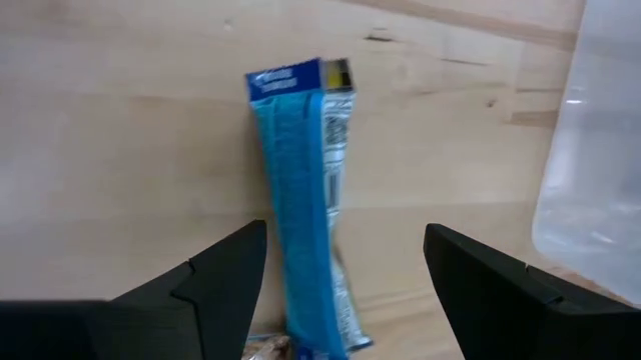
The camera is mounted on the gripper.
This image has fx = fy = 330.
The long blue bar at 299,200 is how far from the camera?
12.3 cm.

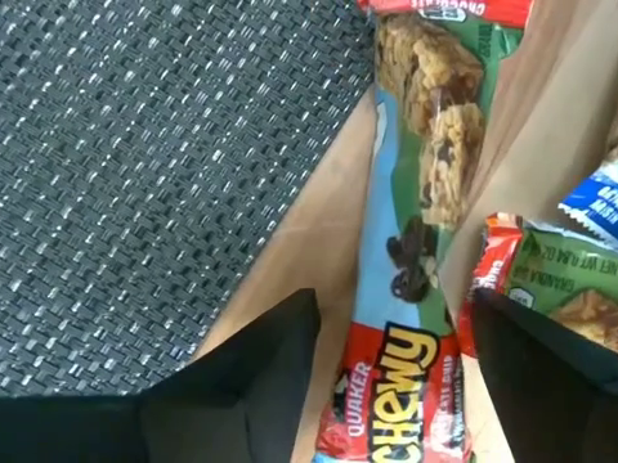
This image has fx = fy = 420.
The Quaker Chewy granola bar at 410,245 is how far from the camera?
9.1 cm.

